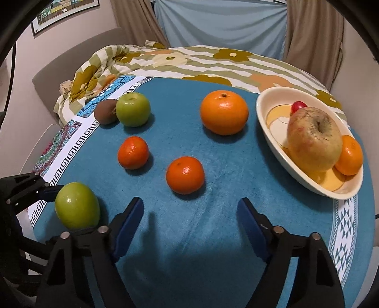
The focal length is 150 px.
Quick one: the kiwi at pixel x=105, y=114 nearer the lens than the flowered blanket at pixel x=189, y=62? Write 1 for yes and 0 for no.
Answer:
1
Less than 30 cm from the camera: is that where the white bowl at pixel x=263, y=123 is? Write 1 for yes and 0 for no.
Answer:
1
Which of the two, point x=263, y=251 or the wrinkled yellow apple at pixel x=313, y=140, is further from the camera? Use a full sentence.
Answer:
Of point x=263, y=251 and the wrinkled yellow apple at pixel x=313, y=140, the one with the larger depth is the wrinkled yellow apple at pixel x=313, y=140.
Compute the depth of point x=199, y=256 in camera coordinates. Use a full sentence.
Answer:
Relative to the camera, point x=199, y=256 sits at a depth of 0.109 m.
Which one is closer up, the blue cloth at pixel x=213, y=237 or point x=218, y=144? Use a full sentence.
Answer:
Between point x=218, y=144 and the blue cloth at pixel x=213, y=237, the nearer to the camera turns out to be the blue cloth at pixel x=213, y=237.
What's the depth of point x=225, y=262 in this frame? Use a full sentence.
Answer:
From the viewpoint of this photo, point x=225, y=262 is 0.103 m away.
